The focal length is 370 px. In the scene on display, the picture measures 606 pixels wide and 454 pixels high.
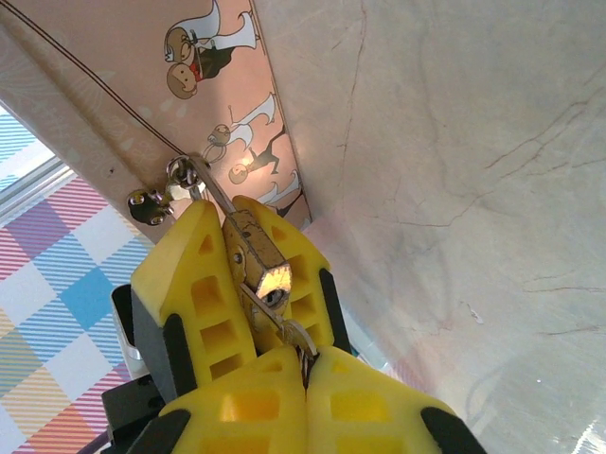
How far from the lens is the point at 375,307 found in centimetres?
28.6

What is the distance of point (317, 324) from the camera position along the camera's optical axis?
0.418ft

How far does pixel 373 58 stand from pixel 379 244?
0.108 meters

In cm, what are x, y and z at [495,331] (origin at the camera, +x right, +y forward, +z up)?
(8.3, 15.5, -4.3)

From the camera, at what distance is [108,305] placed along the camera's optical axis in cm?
69.9

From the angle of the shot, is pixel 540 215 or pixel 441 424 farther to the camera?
pixel 540 215

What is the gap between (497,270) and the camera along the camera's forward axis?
0.409 ft

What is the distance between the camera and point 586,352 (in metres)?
0.116

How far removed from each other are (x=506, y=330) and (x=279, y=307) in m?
0.097

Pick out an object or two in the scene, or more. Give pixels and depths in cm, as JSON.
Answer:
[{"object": "pink tin", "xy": [115, 104], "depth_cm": 12.3}, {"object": "key", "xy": [294, 334], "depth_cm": 9.1}, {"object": "padlock", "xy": [253, 247], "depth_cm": 10.4}]

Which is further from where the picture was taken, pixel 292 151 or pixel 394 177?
pixel 292 151

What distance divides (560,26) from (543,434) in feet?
0.677

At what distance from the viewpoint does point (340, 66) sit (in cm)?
11.8

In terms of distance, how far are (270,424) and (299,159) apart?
0.157 m

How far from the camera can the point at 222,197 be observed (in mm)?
124

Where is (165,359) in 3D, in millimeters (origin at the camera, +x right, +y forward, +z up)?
(-37, 103, -37)

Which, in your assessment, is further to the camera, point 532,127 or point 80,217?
point 80,217

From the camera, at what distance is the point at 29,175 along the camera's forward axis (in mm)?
713
